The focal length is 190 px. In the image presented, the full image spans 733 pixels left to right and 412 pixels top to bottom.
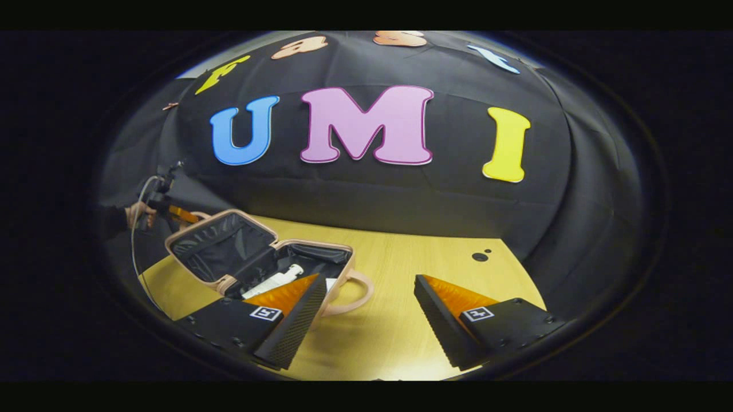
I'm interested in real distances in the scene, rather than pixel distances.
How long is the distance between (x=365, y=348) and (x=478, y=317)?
284 mm

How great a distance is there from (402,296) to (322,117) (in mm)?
585

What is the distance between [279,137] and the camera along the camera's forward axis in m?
0.51

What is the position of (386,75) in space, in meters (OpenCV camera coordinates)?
(0.055, -0.448, 0.392)

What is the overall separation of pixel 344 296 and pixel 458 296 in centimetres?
32.8

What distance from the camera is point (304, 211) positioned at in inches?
25.32

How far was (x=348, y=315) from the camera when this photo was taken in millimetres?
312

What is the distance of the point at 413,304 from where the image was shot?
0.35m

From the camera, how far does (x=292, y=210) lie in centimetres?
64.9

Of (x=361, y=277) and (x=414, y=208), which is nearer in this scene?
(x=361, y=277)

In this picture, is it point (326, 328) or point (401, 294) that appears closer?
point (326, 328)

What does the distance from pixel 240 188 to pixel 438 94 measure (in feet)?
2.62

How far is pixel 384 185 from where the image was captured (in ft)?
1.79

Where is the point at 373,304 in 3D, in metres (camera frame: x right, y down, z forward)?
(0.011, 0.229, 0.345)

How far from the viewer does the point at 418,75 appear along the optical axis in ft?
1.25

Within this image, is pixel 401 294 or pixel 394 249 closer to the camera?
pixel 401 294

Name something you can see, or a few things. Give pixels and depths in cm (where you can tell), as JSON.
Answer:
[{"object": "pink suitcase", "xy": [229, 280]}, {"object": "wooden table", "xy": [395, 344], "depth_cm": 24.4}]

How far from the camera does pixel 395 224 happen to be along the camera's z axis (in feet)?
2.02
